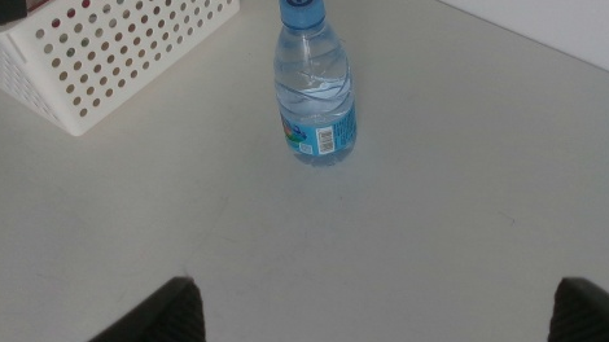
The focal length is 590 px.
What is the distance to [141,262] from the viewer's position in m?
0.50

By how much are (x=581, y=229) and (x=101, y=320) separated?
1.269ft

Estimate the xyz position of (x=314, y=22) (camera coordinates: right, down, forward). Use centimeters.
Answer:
(0.7, -10.5, 41.3)

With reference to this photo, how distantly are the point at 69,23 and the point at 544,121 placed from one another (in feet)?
1.41

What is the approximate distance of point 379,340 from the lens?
433 millimetres

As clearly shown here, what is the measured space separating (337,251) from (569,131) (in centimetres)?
24.6

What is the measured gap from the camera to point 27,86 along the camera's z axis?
533mm

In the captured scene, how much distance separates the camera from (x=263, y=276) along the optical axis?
47.7cm

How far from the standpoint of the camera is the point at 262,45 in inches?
25.53

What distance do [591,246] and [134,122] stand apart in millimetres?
435

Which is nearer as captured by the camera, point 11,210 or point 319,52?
point 319,52

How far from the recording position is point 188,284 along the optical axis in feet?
0.37

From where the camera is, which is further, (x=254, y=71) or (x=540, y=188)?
(x=254, y=71)

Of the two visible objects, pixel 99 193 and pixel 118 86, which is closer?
pixel 99 193

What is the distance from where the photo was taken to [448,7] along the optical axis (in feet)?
2.16

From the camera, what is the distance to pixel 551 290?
17.31 inches

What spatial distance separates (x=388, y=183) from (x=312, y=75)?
0.13m

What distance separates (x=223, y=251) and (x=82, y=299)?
0.374 feet

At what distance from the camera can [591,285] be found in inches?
4.27

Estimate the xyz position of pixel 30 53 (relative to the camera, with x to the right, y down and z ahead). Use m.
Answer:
(-0.217, -0.094, 0.484)

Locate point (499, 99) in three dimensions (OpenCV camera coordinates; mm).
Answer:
(191, -71, 564)

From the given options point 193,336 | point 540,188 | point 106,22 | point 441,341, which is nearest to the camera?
point 193,336

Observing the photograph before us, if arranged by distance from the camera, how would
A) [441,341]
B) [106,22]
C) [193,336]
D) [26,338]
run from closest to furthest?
1. [193,336]
2. [441,341]
3. [26,338]
4. [106,22]
